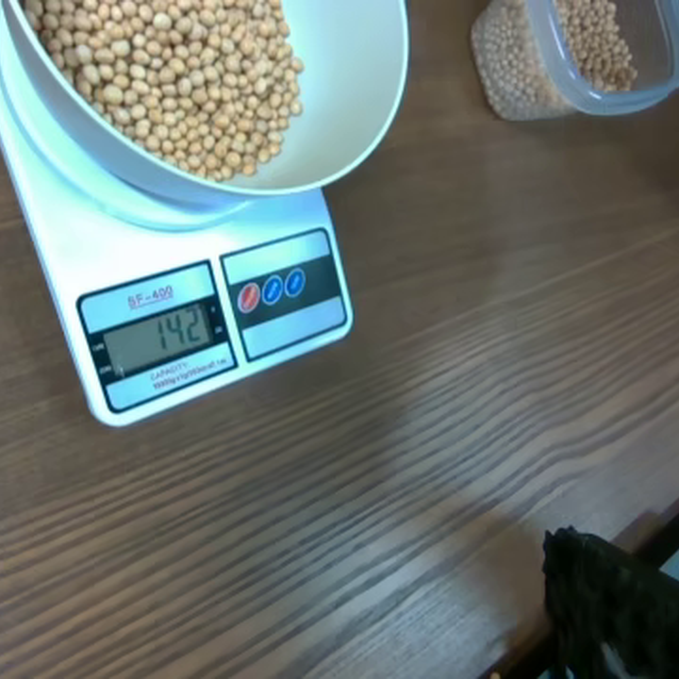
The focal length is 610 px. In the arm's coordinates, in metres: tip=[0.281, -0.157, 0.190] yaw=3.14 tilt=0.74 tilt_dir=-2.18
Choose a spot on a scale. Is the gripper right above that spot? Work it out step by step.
Scale: at (197, 291)
Going straight down, the gripper lands at: (63, 467)
Error right in the image ≈ 0.055 m
Error up in the image ≈ 0.083 m
Image right, in the arm's axes = (cos(yaw), sin(yaw)) = (cos(3.14), sin(3.14)) = (-1.000, 0.002)
Image up, in the arm's axes = (-sin(yaw), cos(yaw)) = (-0.002, -1.000)
Move = error right * image right + error up * image up = 0.055 * (-1.000, 0.002) + 0.083 * (-0.002, -1.000) = (-0.055, -0.083) m
Target = tip + move = (0.281, -0.157) + (-0.055, -0.083) = (0.226, -0.240) m
Length of the move = sqrt((-0.055)^2 + (-0.083)^2) = 0.100 m
Lined up (within 0.02 m)? 0.100 >= 0.02, so no
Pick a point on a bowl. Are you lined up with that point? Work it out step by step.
Bowl: at (347, 38)
Going straight down, the gripper lands at: (63, 467)
Error right in the image ≈ 0.106 m
Error up in the image ≈ 0.199 m
Image right, in the arm's axes = (cos(yaw), sin(yaw)) = (cos(3.14), sin(3.14)) = (-1.000, 0.002)
Image up, in the arm's axes = (-sin(yaw), cos(yaw)) = (-0.002, -1.000)
Move = error right * image right + error up * image up = 0.106 * (-1.000, 0.002) + 0.199 * (-0.002, -1.000) = (-0.106, -0.199) m
Target = tip + move = (0.281, -0.157) + (-0.106, -0.199) = (0.175, -0.356) m
Length of the move = sqrt((-0.106)^2 + (-0.199)^2) = 0.225 m
Lined up (within 0.02 m)? 0.225 >= 0.02, so no
